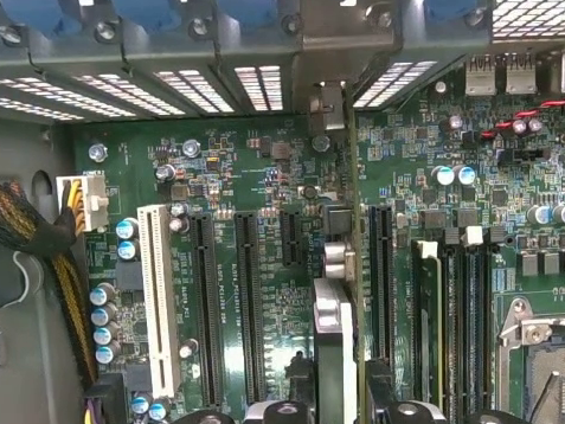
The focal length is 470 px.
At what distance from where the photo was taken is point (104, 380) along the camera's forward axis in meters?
0.22

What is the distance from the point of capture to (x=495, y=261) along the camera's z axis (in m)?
0.22

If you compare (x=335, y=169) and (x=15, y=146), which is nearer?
(x=15, y=146)

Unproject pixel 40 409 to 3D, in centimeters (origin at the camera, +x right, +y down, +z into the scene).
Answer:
(-9.7, 7.9, 19.1)

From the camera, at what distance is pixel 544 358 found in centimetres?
21.9

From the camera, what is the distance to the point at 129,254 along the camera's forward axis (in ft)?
0.70

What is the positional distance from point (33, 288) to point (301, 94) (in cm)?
12.2

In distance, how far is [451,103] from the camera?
211 millimetres

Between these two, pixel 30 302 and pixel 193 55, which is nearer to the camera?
pixel 193 55

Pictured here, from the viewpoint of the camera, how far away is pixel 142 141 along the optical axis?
0.22 m

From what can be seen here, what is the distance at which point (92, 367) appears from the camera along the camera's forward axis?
0.22 m

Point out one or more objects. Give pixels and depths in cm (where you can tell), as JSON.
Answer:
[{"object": "gpu", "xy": [334, 334]}, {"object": "green motherboard", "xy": [232, 192], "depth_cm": 21.8}, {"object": "square silver processor socket", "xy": [563, 370]}]

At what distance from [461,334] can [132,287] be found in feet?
0.52

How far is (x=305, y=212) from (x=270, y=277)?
35mm

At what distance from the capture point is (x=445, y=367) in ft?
0.72

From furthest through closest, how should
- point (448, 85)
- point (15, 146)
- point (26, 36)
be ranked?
point (448, 85)
point (15, 146)
point (26, 36)

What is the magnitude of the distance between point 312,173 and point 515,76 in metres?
0.10

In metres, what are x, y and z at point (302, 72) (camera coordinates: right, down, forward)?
(0.006, -0.038, 0.129)
